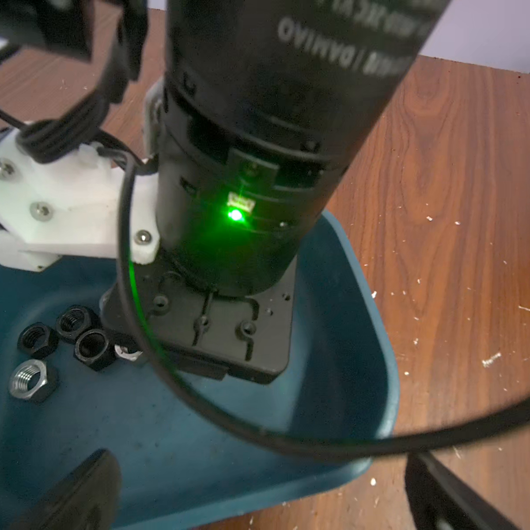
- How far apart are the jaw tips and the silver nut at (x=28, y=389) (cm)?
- 18.3cm
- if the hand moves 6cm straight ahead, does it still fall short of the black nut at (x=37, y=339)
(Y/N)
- Y
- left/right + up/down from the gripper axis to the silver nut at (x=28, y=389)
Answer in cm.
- left: 15.1cm, then down: 5.6cm
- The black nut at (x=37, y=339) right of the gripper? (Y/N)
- N
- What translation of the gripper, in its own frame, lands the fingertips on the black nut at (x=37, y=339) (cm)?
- left: 15.6cm, then down: 3.7cm, then forward: 11.1cm
